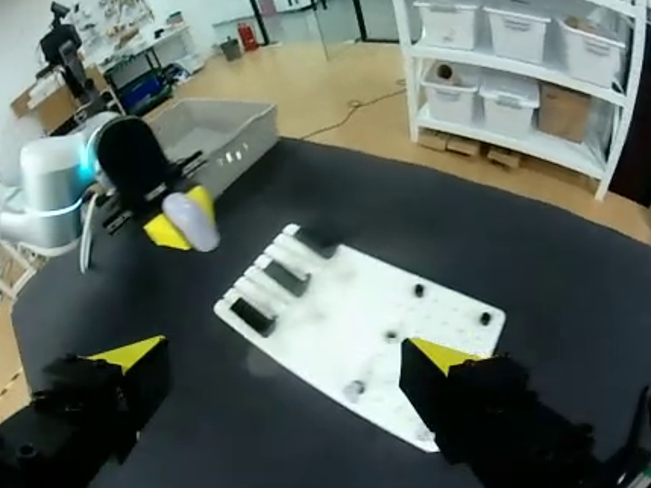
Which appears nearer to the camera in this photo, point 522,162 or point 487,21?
point 487,21

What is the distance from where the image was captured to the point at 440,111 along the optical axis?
153.4cm

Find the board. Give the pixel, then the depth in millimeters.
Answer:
(439, 331), 303 millimeters

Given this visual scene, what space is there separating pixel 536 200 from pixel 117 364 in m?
0.486

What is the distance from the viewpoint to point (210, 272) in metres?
0.418

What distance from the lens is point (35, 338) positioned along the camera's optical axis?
1.290 feet

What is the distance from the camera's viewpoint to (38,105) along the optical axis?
1.830 metres

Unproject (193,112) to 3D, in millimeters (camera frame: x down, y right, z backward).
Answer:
(-329, -326, -708)

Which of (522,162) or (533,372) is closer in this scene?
(533,372)

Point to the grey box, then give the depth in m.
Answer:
(204, 128), 0.715 m

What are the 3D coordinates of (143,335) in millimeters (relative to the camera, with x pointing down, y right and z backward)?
(127, -241, -369)

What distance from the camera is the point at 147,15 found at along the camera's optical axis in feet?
9.673

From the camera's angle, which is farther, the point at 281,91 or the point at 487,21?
the point at 281,91

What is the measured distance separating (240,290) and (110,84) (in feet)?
11.860

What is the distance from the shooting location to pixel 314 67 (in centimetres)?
277.3

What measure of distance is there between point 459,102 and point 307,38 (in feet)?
9.666

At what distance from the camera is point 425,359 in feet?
0.294

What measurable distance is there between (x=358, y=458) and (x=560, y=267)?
310 millimetres

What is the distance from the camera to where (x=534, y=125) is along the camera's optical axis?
1.389 meters
